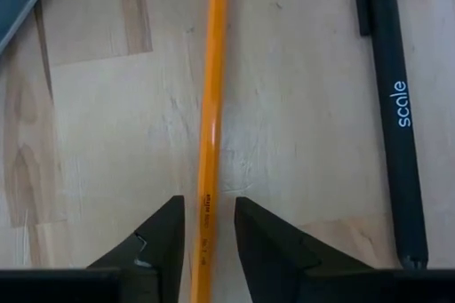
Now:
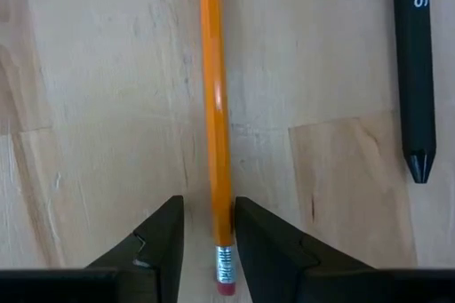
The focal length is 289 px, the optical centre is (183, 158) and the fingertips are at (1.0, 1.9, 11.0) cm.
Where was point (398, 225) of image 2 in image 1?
out of view
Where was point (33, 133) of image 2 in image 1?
[48, 226]
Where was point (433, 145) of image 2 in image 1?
[425, 246]
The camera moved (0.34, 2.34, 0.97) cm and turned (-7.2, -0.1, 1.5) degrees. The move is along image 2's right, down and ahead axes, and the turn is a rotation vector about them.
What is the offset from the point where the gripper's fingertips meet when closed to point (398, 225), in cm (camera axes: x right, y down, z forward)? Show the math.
In image 1: out of view, so can't triangulate
Estimated depth ≈ 11.1 cm
Right of the camera = (x − centre x) × depth ÷ focal length = (398 − 183) × 11.1 ÷ 289 = 8.3 cm
Down from the camera = (y − centre y) × depth ÷ focal length = (225 − 158) × 11.1 ÷ 289 = 2.6 cm
From the fingertips = (right, down, depth) − fingertips = (8.3, 2.6, 11.1) − (1.0, 1.9, 11.0) = (7.3, 0.7, 0.1) cm
If I closed now, would that point be between the fingertips? no
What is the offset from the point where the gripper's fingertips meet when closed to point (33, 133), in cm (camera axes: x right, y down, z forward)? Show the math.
In image 1: (48, 226)
Lens distortion: small
Corrected for the turn = (48, 226) rotated by (7.2, 0.1, -1.5) degrees = (53, 192)
Parallax in y = 192 − 133 = 59 px
Pixels from centre = 192 − 158 = 34 px
Depth = (focal length × move down − pixels from centre × move ahead) ÷ parallax = (289 × 2.34 − 34 × 0.97) ÷ 59 = (676.26 − 32.98) ÷ 59 = 643.28 ÷ 59 = 10.9 cm
Right of the camera = (x − centre x) × depth ÷ focal length = (33 − 183) × 10.9 ÷ 289 = -5.7 cm
Down from the camera = (y − centre y) × depth ÷ focal length = (133 − 158) × 10.9 ÷ 289 = -0.9 cm
From the fingertips = (right, down, depth) − fingertips = (-5.7, -0.9, 10.9) − (1.0, 1.9, 11.0) = (-6.7, -2.8, -0.1) cm
If I closed now, would that point be between the fingertips? no
